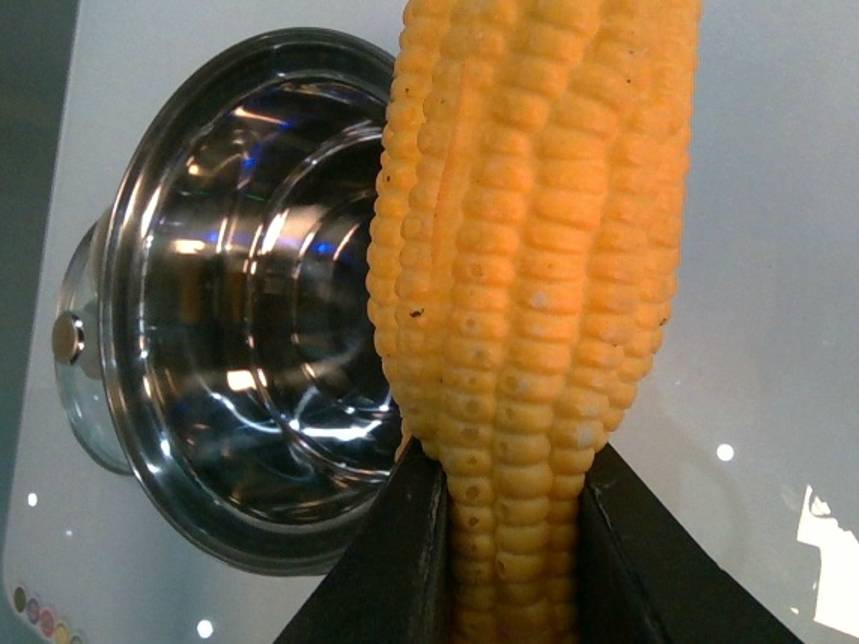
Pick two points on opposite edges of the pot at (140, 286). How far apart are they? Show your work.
Real size ≈ 23.8 cm
Edges: (220, 54), (229, 564)
Size in the image = √((229 - 220)² + (564 - 54)²) = 510 px
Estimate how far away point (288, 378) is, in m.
0.379
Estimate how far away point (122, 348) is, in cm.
31.9
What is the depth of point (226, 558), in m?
0.269
